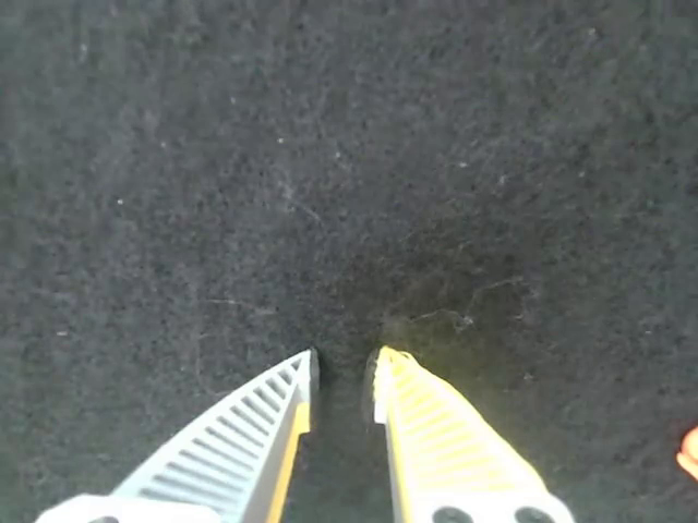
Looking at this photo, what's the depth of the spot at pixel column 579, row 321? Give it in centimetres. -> Somewhere near 12.9 cm.
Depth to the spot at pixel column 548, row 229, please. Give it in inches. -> That's 4.6 in.
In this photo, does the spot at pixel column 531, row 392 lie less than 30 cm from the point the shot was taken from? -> yep
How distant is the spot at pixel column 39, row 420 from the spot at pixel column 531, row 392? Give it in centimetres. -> My estimate is 14.9 cm.
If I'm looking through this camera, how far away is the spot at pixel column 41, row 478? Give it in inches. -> I'd say 6.6 in.
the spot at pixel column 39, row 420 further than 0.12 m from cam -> yep
